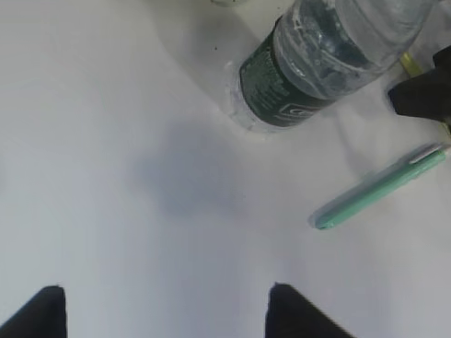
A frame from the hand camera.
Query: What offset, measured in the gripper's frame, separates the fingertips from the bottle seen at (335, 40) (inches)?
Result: Right: 3.3 in, up: 2.5 in, forward: 5.3 in.
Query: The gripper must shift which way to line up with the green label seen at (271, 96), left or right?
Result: Right.
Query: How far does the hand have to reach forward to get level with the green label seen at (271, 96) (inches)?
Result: 7.1 in.
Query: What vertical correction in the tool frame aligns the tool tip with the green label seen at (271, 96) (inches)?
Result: Up: 1.3 in.
